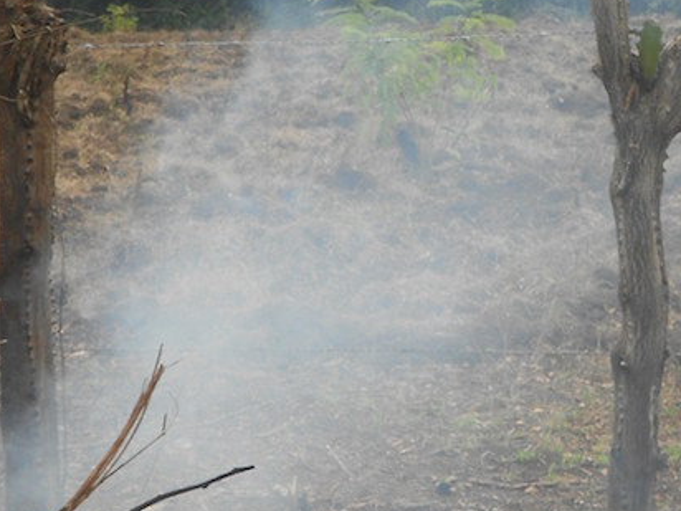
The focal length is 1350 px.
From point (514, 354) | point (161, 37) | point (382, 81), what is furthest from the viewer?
point (161, 37)

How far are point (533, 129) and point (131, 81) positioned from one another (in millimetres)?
2721

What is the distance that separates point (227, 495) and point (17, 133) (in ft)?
6.05

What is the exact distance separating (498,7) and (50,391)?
8.60m

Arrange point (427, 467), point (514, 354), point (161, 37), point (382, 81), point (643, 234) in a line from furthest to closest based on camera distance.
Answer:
point (161, 37)
point (382, 81)
point (514, 354)
point (427, 467)
point (643, 234)

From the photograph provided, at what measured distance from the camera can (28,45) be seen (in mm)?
3456

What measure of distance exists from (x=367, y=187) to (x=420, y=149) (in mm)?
494

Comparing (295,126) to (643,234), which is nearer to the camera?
(643,234)

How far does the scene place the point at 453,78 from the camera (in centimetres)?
863

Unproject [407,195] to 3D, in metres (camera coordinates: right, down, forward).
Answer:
(0.40, -0.36, 8.10)

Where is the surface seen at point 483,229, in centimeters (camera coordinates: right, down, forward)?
(83, -15, 783)

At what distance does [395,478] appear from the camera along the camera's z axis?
200 inches

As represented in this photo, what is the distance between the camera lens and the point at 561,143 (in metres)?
8.54

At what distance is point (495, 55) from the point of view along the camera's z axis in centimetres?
802

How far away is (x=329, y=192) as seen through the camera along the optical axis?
815 centimetres

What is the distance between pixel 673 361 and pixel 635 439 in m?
3.21

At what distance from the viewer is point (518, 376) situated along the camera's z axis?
6.14 m

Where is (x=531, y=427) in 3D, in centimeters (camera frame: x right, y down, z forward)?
(78, 70, 552)

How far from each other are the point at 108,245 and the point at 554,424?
10.3ft

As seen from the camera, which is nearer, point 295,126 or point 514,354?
point 514,354

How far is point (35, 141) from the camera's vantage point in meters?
3.56

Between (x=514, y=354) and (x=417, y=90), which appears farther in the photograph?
(x=417, y=90)

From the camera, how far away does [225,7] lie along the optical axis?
12.1 metres
